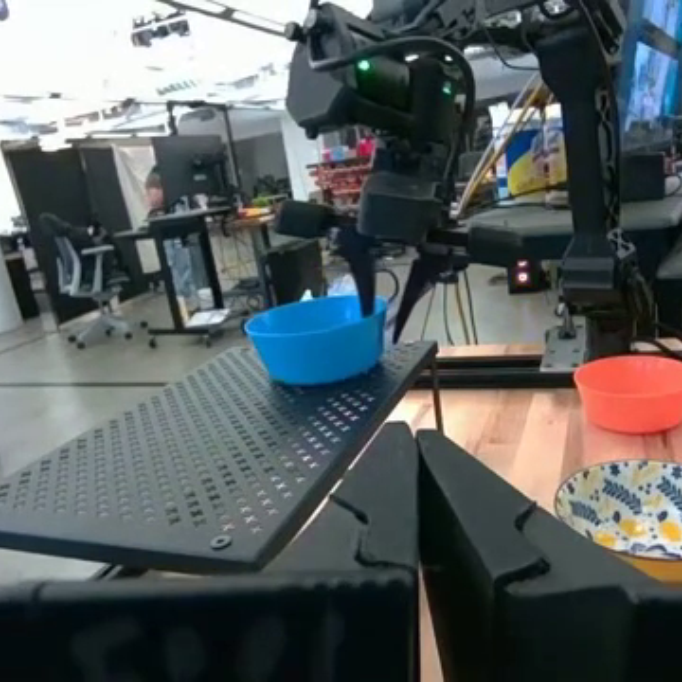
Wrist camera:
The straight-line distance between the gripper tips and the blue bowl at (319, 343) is 0.35 m.
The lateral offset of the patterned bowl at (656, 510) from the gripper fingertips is 0.18 m right.
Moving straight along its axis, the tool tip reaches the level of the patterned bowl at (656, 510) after 0.24 m.
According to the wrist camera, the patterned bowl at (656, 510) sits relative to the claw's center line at 0.18 m down.
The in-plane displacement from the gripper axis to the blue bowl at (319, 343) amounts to 0.05 m left and 0.10 m down.
